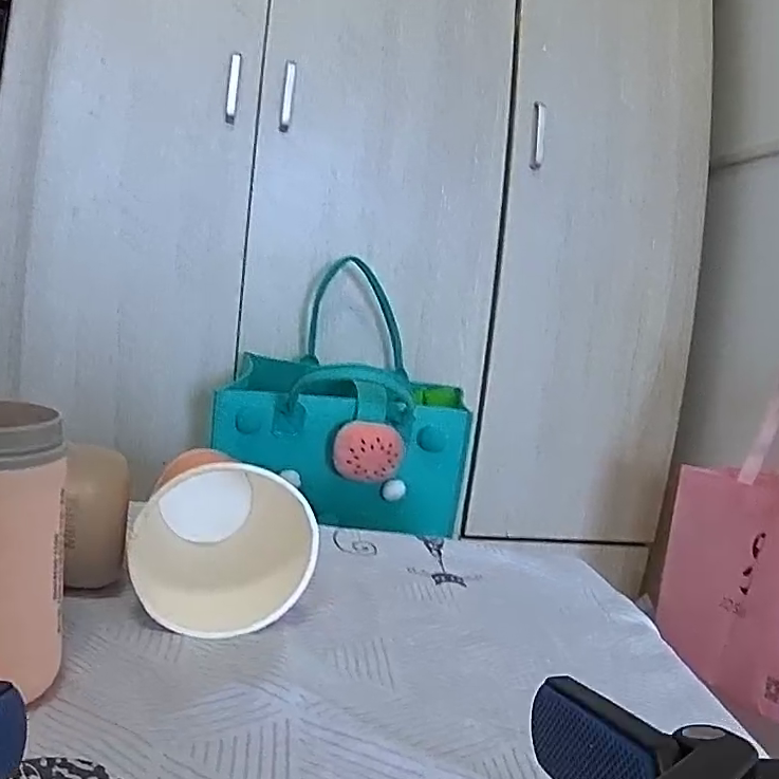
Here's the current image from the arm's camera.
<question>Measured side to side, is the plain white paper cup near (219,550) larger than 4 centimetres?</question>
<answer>Yes.</answer>
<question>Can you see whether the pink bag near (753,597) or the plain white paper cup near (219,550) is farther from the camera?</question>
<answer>The pink bag.</answer>
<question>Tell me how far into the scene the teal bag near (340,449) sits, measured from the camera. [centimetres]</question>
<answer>~82.9 centimetres.</answer>
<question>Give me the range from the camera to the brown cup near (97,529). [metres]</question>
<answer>~0.366 metres.</answer>
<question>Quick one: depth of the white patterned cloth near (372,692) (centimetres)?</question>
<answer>~32.5 centimetres.</answer>
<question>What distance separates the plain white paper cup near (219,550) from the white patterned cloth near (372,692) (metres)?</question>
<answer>~0.099 metres.</answer>
